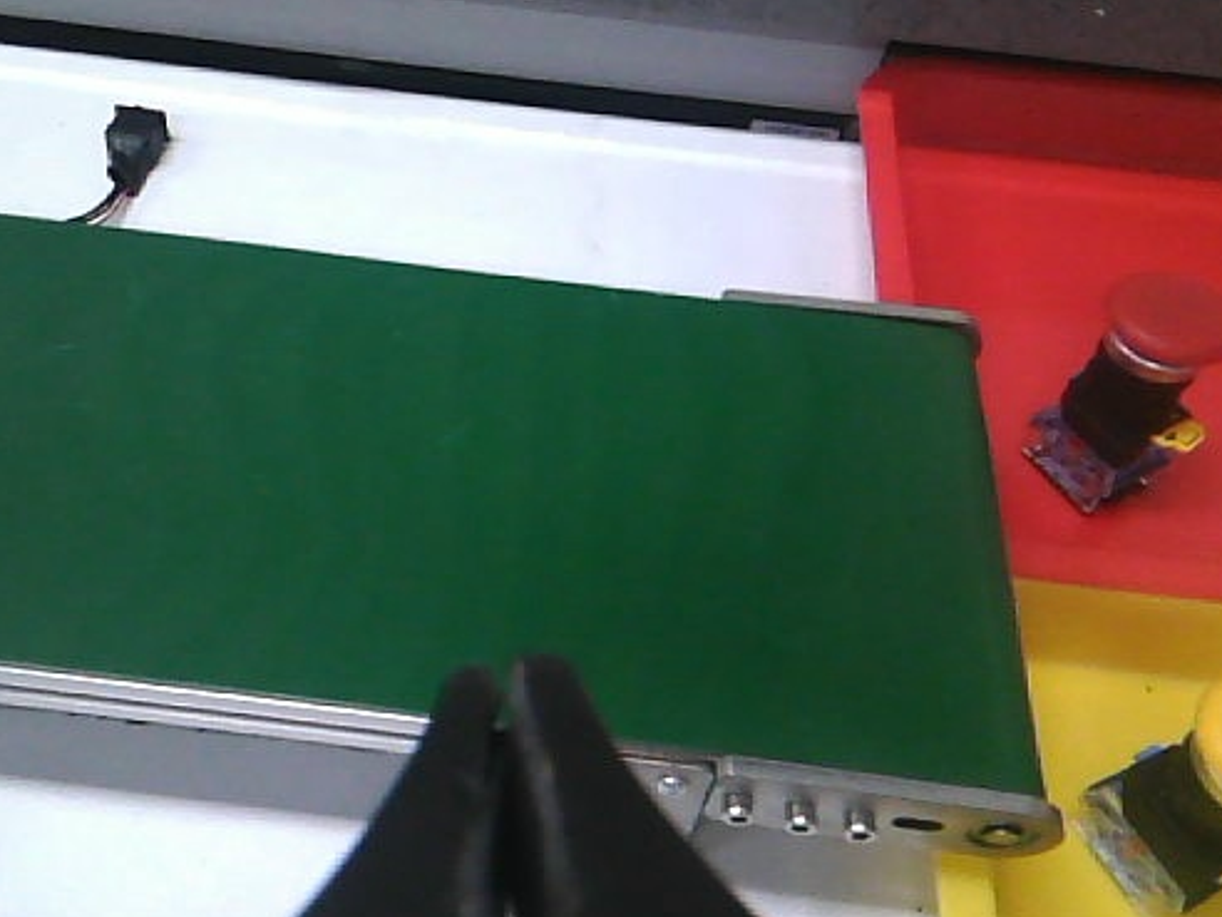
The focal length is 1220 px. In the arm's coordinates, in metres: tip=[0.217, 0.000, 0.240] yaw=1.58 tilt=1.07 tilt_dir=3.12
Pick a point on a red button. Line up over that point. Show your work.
Red button: pixel (1176, 319)
Going straight down, the gripper lands: below the image
Gap right in the image ~ 0.203 m
Gap up in the image ~ 0.209 m
Image right, in the arm's axes = (cos(yaw), sin(yaw)) = (cos(1.58), sin(1.58)) = (-0.009, 1.000)
Image up, in the arm's axes = (-sin(yaw), cos(yaw)) = (-1.000, -0.009)
Move = gap right * image right + gap up * image up = 0.203 * (-0.009, 1.000) + 0.209 * (-1.000, -0.009) = (-0.211, 0.201) m
Goal = tip + move = (0.217, 0.000) + (-0.211, 0.201) = (0.006, 0.201) m
Distance to move = sqrt((-0.211)**2 + 0.201**2) = 0.291 m
Lined up before moving (within 0.02 m)? 0.291 >= 0.02, so no
